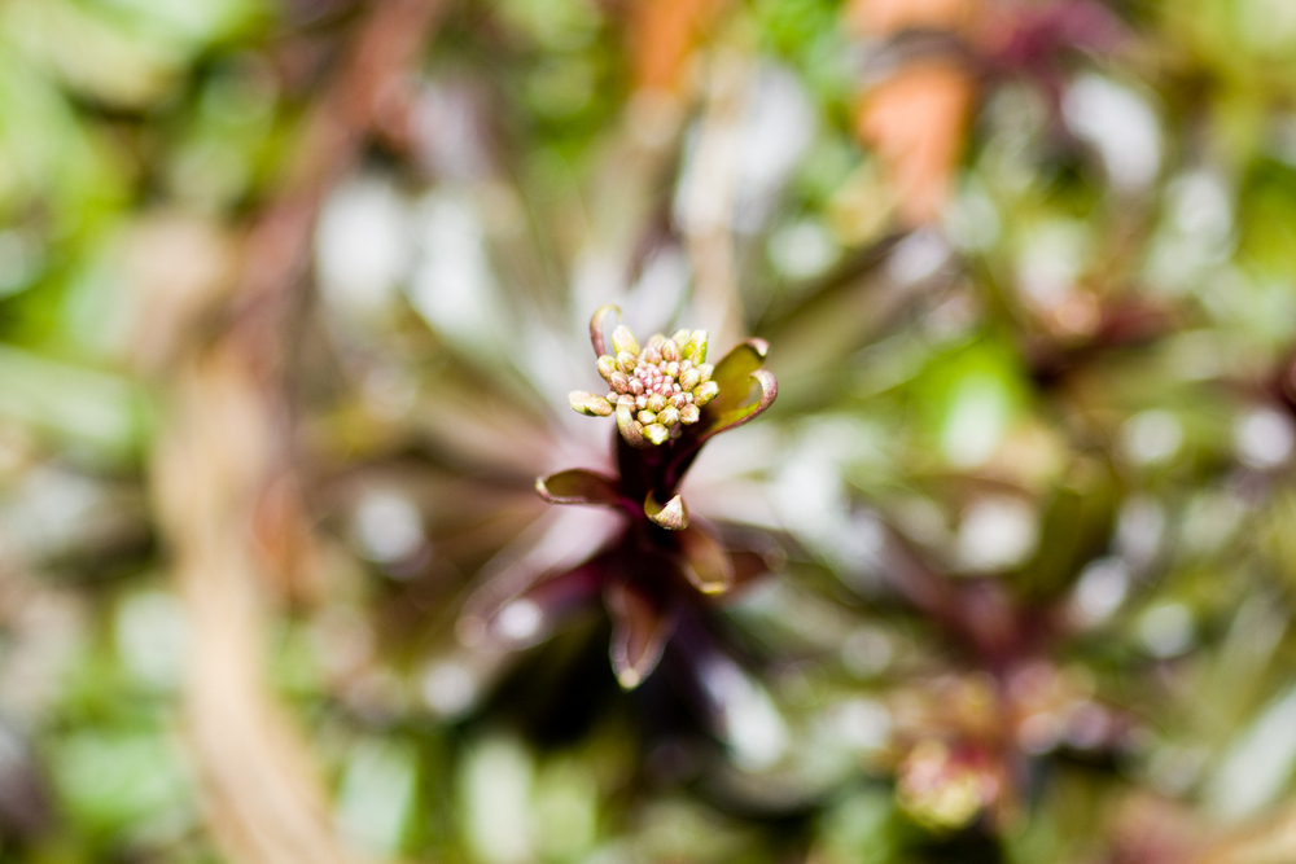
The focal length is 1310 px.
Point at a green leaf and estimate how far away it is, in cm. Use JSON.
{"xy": [578, 488], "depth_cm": 10.9}
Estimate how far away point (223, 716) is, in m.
0.160
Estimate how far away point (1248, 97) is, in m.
0.166
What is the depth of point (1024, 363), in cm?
15.9
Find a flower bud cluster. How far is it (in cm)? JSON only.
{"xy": [652, 385], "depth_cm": 9.8}
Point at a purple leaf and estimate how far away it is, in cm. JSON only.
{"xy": [635, 632], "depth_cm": 11.3}
